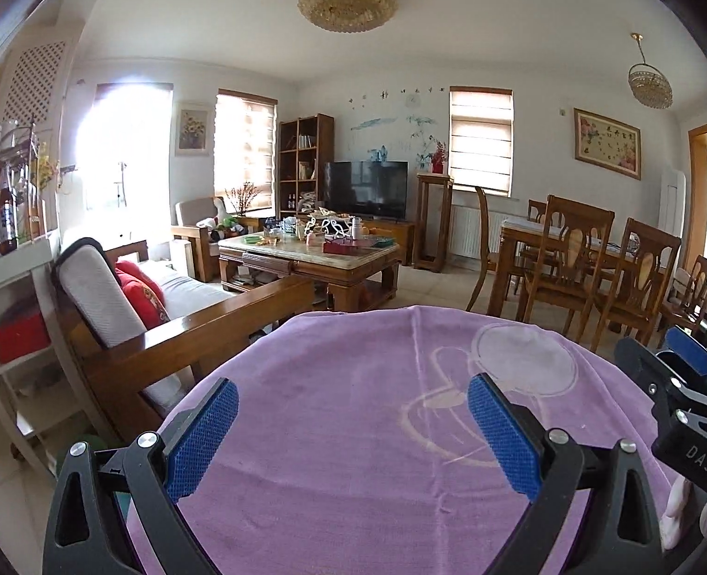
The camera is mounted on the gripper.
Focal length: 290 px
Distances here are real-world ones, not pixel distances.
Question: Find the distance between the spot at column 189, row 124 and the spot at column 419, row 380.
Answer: 383 cm

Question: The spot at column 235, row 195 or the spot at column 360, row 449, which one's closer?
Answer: The spot at column 360, row 449

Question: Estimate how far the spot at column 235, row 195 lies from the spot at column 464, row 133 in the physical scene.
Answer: 313 cm

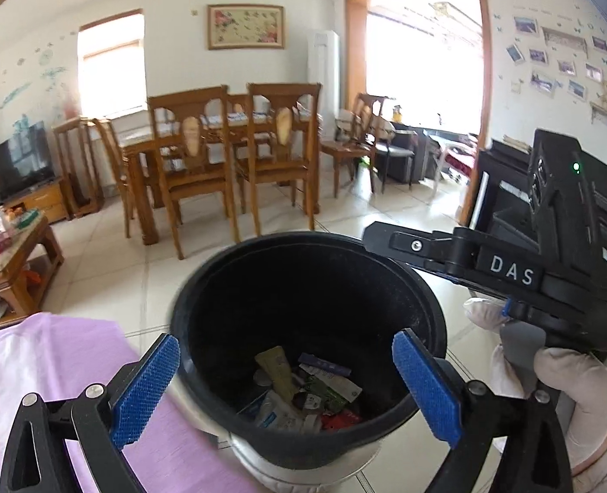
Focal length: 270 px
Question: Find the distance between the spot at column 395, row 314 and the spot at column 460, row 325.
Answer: 109 cm

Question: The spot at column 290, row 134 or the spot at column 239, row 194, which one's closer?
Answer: The spot at column 290, row 134

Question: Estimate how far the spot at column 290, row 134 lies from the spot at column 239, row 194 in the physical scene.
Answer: 99 cm

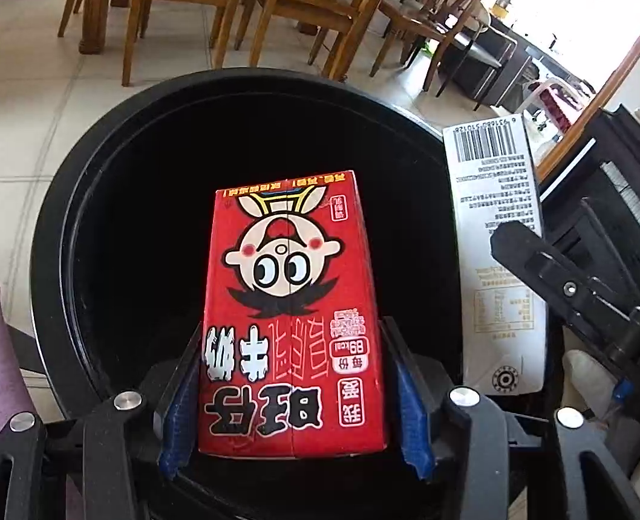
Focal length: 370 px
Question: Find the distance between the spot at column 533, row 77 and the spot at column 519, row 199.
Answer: 339 cm

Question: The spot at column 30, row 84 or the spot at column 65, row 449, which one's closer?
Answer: The spot at column 65, row 449

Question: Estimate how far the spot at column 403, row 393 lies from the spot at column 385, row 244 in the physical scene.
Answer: 23 cm

